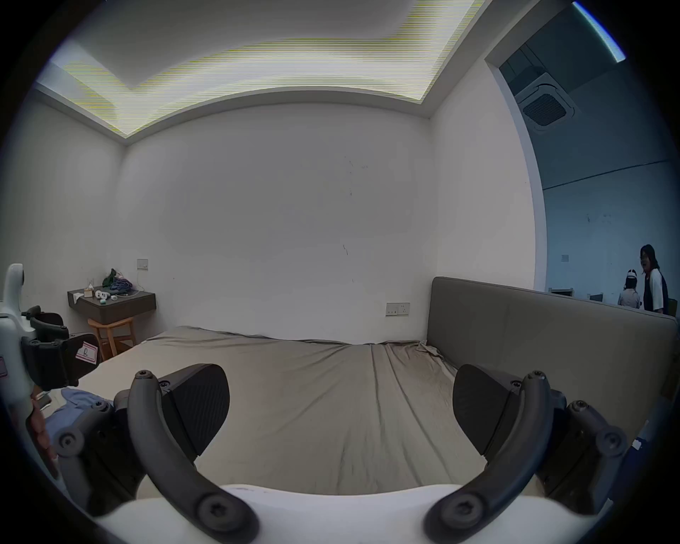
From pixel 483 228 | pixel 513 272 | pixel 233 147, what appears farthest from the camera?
pixel 233 147

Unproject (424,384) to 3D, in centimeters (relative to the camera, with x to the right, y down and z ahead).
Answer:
(41.5, 55.0, 83.6)

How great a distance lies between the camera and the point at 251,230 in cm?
130.4

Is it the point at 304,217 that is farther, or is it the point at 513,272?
the point at 304,217

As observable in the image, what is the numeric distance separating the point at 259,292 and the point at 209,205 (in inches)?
30.62

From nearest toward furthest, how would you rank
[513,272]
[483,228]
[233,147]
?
[513,272] → [483,228] → [233,147]

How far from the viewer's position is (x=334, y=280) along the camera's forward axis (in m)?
1.363

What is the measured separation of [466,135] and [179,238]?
7.181 feet

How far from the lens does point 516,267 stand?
25.90 inches

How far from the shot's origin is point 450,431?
0.499 m

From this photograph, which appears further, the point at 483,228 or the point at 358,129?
the point at 358,129

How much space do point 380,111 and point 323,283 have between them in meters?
1.477

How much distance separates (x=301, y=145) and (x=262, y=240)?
30.08 inches

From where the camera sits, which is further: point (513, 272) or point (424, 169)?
point (424, 169)

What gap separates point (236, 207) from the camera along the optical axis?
1284mm

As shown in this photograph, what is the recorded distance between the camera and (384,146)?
1320 millimetres

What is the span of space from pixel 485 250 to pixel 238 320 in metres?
1.652

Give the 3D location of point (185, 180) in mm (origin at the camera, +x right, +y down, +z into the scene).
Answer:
(-1271, -761, 1232)

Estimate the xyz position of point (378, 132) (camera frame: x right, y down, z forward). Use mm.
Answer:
(298, -1087, 1310)

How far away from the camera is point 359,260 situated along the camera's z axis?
4.476 feet

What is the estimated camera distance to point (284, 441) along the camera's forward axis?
48.5 cm

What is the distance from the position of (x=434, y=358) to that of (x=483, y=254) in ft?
2.286

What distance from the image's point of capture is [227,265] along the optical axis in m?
1.309
